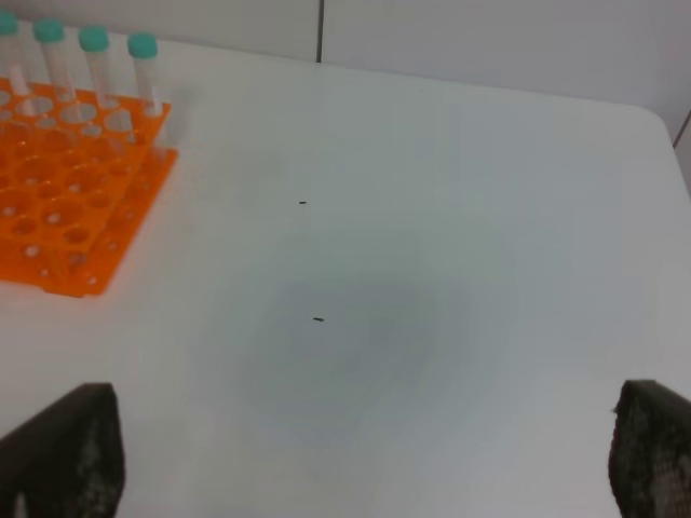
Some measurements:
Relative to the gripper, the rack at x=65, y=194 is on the left.
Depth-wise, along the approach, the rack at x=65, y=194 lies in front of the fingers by 358mm.
